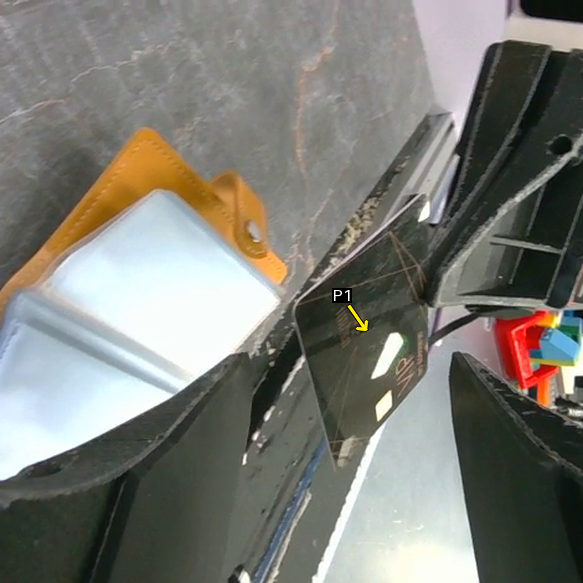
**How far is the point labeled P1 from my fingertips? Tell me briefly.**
The point labeled P1 is 1.1 cm away.

